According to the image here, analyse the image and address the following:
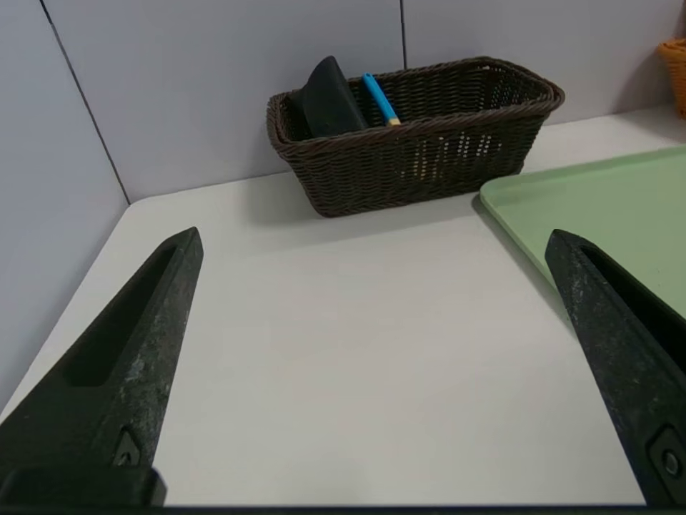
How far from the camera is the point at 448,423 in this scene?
0.282 m

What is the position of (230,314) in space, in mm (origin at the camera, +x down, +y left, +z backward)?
(49, 98, -400)

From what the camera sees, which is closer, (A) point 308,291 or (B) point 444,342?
(B) point 444,342

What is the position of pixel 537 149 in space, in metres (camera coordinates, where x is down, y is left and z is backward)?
(-0.138, -0.248, -0.588)

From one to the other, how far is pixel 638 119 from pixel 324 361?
1.879ft

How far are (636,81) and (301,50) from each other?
0.457m

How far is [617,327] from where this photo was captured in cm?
9.0

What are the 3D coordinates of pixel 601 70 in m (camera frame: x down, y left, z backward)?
(-0.250, -0.346, -0.617)

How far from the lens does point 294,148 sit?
0.431 metres

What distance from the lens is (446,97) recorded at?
1.964 ft

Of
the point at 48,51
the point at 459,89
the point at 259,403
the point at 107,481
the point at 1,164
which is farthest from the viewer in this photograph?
the point at 459,89

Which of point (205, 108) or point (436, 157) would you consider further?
point (205, 108)

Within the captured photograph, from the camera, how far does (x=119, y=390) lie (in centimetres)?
7.1

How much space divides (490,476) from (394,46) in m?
0.498

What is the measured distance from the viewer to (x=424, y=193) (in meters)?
0.503

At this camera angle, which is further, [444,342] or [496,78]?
[496,78]

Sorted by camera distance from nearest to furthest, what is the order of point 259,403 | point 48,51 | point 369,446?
point 369,446 → point 259,403 → point 48,51

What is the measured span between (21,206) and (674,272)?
566 mm

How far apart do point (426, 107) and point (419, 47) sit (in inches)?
2.89

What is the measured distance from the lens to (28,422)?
65 mm

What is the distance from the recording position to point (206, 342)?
1.233 ft

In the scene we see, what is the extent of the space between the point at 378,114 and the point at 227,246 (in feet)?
0.859

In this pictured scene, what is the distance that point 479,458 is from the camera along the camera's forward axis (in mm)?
261
